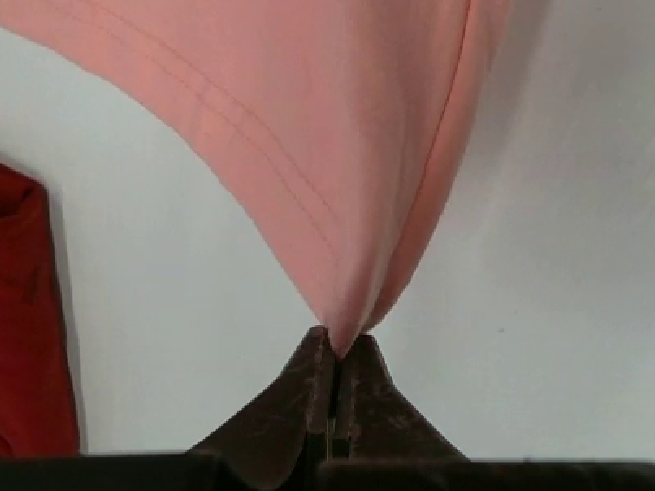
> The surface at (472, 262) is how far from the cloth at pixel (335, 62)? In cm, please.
8.2
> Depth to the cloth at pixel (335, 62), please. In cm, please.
16.7
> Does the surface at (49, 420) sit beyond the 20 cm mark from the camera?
yes
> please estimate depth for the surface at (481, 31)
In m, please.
0.155
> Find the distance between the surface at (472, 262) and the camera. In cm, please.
21.0
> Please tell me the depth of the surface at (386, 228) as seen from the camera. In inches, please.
5.8
